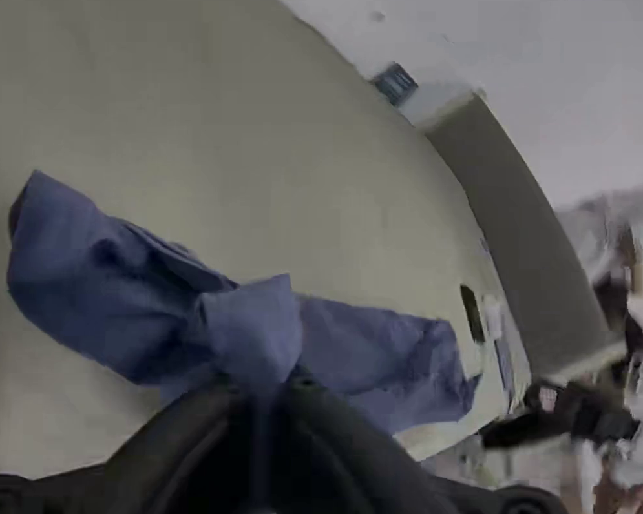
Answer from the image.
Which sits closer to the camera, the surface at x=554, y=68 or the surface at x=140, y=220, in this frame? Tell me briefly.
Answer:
the surface at x=140, y=220
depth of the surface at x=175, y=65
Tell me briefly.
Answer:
That's 37.6cm.
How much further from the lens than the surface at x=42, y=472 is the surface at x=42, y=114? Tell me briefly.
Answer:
Roughly 7.0cm.
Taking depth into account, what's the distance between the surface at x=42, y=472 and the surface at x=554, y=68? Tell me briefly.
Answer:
209.8cm or so.
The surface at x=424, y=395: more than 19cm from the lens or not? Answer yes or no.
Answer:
yes
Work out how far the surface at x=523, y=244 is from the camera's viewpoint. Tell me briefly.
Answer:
Estimated at 115.0cm.
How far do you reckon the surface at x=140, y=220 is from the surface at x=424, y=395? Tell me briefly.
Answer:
Around 37.3cm, point to point.
